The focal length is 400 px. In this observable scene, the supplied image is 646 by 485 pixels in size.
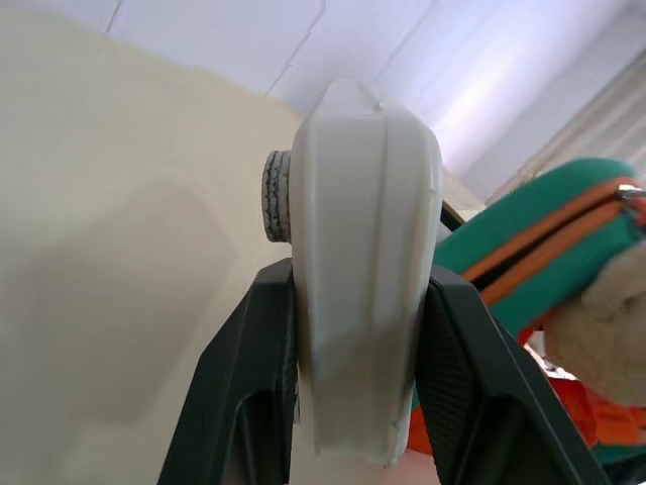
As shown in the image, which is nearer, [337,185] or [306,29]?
[337,185]

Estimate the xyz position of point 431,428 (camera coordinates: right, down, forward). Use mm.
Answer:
(20, 35, 75)

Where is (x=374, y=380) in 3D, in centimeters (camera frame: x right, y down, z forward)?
(1.0, 2.8, 8.2)

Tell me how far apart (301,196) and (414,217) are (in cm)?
2.0

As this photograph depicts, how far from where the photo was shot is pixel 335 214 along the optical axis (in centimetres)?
7.1

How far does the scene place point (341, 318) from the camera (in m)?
0.075

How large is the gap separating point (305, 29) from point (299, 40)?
0.072 feet

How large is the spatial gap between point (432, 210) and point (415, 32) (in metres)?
0.936

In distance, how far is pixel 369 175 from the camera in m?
0.071

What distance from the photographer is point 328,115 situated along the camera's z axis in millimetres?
73

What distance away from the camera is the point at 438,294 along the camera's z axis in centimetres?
7.4

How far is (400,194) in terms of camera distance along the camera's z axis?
7.0 cm

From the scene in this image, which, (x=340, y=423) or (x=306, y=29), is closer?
(x=340, y=423)

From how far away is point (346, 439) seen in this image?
0.302 ft

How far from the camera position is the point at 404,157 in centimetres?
7.0

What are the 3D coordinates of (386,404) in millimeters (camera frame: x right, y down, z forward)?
(13, 35, 85)

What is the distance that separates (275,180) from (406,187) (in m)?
0.029

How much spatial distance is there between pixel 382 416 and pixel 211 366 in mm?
43

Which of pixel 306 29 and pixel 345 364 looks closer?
pixel 345 364

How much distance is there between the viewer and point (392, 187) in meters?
0.070
